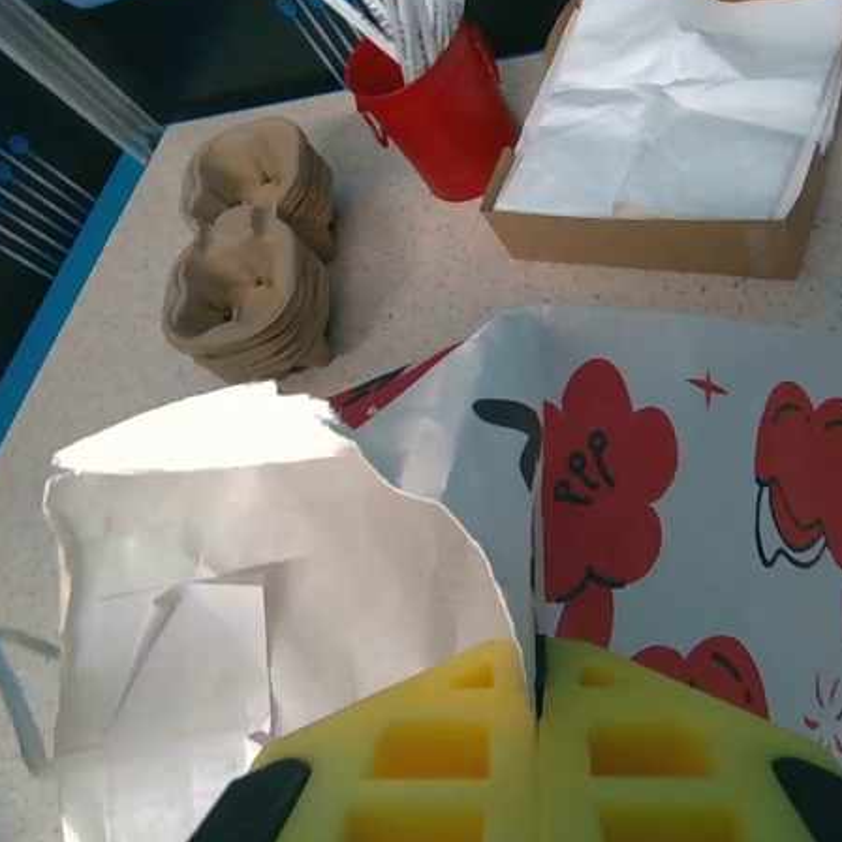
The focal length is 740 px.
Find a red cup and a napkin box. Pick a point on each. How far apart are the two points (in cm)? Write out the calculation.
Red cup: pixel (452, 124), depth: about 53.4 cm
Napkin box: pixel (664, 245), depth: about 46.2 cm
Offset across the image: about 17.5 cm
Depth offset = 53.4 - 46.2 = 7.2 cm
Total distance = sqrt(offset across the image^2 + depth offset^2) = sqrt(17.5^2 + 7.2^2) = 18.9 cm
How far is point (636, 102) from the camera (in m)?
0.503
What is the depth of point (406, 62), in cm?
48.5
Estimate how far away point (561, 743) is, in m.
0.065
